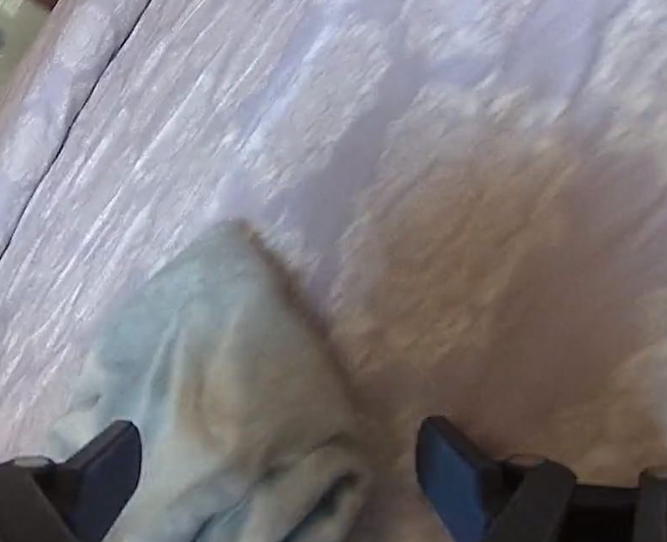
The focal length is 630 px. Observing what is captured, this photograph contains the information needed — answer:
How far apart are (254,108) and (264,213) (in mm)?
103

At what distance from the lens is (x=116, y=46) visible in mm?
884

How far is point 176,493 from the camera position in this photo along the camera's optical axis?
17.1cm

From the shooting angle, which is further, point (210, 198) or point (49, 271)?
point (49, 271)

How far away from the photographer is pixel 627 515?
82 millimetres

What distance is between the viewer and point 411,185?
0.709 ft

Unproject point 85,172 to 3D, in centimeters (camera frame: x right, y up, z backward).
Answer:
(-27.9, 11.3, -67.6)

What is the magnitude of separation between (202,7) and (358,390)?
555mm

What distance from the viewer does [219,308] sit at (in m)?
0.216

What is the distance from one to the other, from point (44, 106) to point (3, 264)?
254 millimetres

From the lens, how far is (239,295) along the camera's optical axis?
214mm

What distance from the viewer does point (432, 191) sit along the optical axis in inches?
8.06

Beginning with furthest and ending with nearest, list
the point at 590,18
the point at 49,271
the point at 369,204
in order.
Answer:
the point at 49,271, the point at 369,204, the point at 590,18

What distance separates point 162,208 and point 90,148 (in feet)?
1.221

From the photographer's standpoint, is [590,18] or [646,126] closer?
[646,126]

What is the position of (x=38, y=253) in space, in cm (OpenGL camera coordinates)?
(-34.2, 2.1, -68.7)

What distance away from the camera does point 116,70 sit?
834 millimetres

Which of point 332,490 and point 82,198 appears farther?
point 82,198

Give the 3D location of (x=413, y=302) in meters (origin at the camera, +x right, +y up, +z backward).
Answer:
(0.024, -0.009, -0.188)

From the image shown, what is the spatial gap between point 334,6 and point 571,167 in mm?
229

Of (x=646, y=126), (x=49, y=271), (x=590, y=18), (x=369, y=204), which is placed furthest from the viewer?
(x=49, y=271)

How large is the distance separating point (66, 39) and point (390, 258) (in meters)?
0.853

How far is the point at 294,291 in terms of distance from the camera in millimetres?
241
